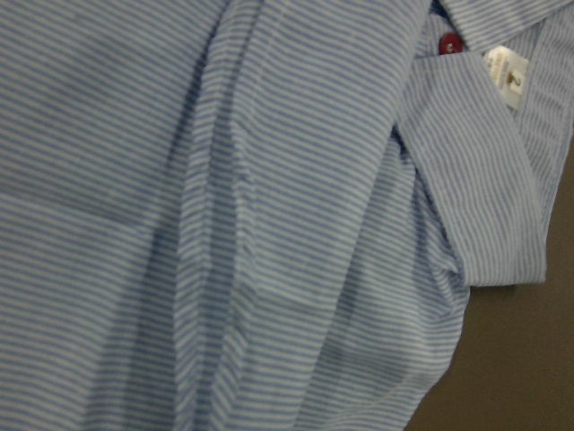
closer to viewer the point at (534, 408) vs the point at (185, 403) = The point at (185, 403).
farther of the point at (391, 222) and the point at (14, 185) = The point at (391, 222).
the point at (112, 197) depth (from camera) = 133 millimeters.
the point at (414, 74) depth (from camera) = 172 millimeters.
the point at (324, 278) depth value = 149 millimeters.
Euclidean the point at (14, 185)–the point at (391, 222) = 132 millimeters.
